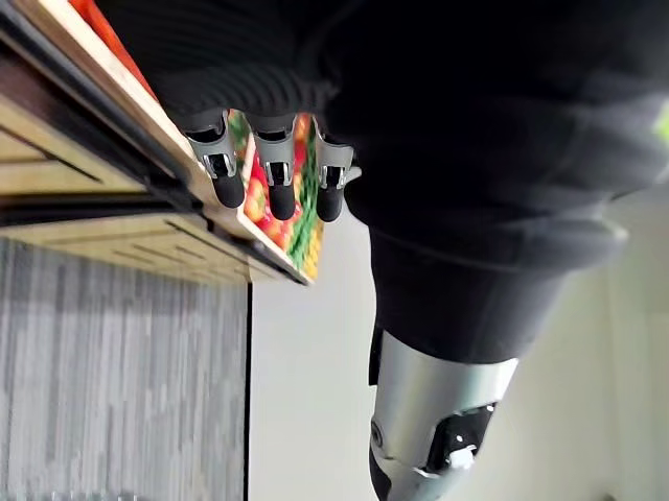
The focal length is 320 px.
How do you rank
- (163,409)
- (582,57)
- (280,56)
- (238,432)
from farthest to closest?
(238,432) > (163,409) > (280,56) > (582,57)

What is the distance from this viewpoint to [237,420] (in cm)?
200.0

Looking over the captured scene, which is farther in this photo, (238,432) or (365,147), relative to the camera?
(238,432)

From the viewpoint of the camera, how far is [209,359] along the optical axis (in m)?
1.648

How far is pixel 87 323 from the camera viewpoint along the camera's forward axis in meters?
0.936

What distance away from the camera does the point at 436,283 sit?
69 mm

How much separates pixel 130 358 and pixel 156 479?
0.539 m

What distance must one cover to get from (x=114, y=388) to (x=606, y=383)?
2.730 metres

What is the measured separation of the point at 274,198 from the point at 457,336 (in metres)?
0.144

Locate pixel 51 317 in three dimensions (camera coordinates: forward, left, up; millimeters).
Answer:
(835, 776, -152)

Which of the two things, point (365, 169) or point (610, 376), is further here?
point (610, 376)

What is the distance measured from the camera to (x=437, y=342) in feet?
0.250

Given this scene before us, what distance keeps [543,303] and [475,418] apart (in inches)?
1.56

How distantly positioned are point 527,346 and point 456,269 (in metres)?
0.035

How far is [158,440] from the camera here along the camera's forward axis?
1.256m

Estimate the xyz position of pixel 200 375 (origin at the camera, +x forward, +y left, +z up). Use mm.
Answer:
(1564, 710, -569)

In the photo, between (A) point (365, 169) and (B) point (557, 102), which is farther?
(A) point (365, 169)

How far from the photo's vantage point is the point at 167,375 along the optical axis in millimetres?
1303

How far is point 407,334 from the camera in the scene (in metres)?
0.080

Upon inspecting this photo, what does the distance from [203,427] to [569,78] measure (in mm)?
1918

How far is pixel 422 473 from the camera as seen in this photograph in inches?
3.85

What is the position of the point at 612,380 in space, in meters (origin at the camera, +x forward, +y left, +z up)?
(2.076, -1.779, -0.793)

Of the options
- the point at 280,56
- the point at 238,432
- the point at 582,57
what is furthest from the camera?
the point at 238,432
